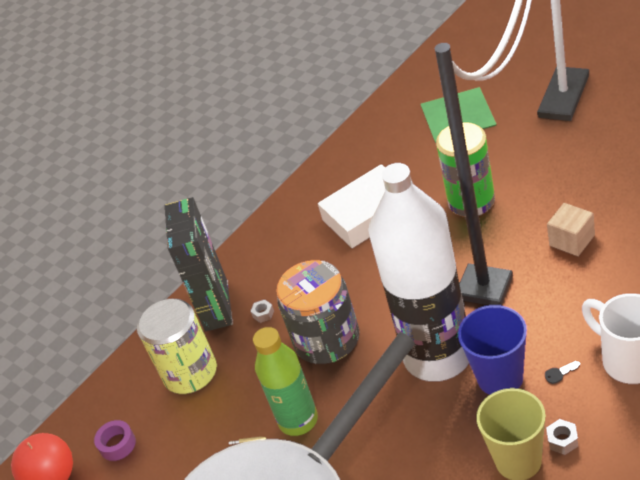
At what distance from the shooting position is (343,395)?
1446 mm

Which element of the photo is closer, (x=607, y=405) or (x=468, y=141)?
(x=607, y=405)

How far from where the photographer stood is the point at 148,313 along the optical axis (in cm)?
146.2

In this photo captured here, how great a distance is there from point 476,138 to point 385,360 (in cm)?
38.8

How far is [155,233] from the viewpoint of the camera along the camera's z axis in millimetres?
3117

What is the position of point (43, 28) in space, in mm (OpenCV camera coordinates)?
(-943, -721, 3966)

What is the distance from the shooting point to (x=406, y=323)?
4.470ft

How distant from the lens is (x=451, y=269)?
1.323m

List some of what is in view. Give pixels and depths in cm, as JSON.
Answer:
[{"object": "cup", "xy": [495, 339], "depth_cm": 140.7}, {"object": "box", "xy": [354, 207], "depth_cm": 162.5}]

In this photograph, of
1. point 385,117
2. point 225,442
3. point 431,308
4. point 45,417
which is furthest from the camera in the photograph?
point 45,417

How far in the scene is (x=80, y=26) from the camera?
392.3 cm

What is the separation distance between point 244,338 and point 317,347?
0.435 ft

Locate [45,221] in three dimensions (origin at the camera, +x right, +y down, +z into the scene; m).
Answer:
(-0.767, -0.052, 3.252)

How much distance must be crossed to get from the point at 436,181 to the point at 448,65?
1.440 ft

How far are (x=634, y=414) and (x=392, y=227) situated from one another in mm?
362

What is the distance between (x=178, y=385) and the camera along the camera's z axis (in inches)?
58.48

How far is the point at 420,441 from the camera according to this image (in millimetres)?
1374

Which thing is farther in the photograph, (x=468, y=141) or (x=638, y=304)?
(x=468, y=141)
